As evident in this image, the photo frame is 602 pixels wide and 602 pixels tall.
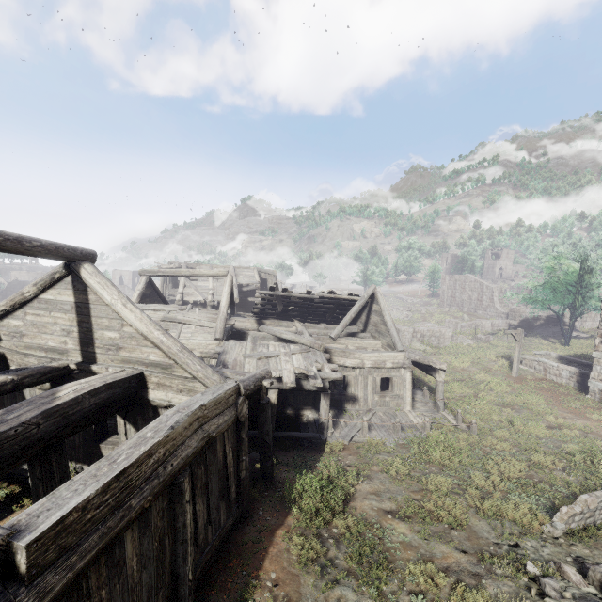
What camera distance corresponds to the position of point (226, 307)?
51.7 feet

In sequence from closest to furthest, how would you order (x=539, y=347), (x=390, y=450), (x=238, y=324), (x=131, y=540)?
(x=131, y=540) < (x=390, y=450) < (x=238, y=324) < (x=539, y=347)

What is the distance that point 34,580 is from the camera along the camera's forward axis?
2727 mm

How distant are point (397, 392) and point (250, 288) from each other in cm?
1859

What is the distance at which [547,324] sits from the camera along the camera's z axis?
36.6 meters

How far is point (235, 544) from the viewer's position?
6.52m

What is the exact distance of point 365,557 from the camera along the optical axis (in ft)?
21.2

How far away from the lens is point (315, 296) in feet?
65.2

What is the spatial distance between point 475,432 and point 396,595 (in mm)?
10506

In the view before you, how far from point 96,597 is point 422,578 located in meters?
5.57

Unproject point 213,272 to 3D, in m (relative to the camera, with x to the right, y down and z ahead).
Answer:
(-5.12, -1.69, 17.72)

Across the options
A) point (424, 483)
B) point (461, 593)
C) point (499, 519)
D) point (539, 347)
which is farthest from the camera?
point (539, 347)

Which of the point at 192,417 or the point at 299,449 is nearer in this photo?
the point at 192,417

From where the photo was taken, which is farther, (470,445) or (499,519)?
(470,445)

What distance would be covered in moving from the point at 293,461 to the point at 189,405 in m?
7.11

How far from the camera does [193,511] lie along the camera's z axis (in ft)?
17.3

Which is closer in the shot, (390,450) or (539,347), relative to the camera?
(390,450)

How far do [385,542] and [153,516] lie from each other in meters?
5.46

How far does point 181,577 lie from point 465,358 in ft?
83.1

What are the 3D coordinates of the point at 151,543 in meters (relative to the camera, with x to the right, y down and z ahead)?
(-2.09, 3.40, 4.22)

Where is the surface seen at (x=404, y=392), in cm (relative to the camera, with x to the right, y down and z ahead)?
(539, 476, 1561)

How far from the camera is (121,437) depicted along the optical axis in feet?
24.8

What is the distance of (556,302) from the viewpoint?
2928 cm
